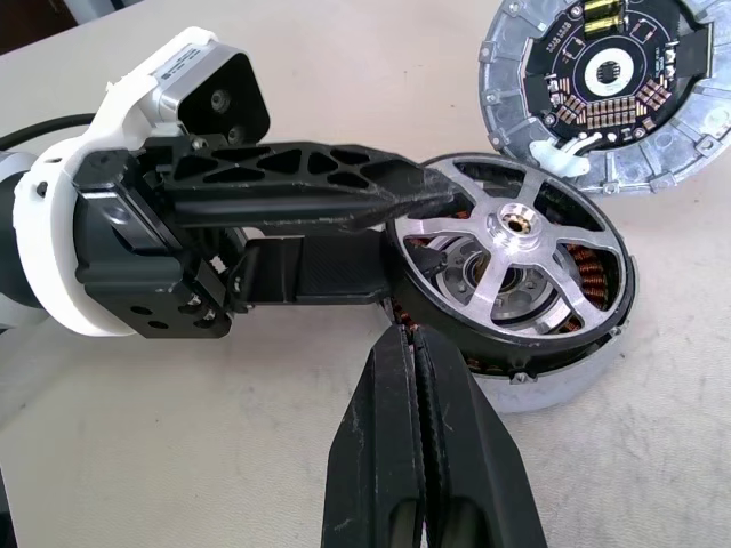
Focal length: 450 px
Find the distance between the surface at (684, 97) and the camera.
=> 147 millimetres
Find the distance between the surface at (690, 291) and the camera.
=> 169 millimetres
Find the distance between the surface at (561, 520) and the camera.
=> 131 millimetres
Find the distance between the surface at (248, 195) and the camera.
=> 115 millimetres
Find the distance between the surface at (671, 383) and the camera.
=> 150 millimetres
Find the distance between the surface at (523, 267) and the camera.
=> 138 millimetres
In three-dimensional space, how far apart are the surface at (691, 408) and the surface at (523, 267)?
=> 73 millimetres
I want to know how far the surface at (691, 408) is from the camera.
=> 144 millimetres
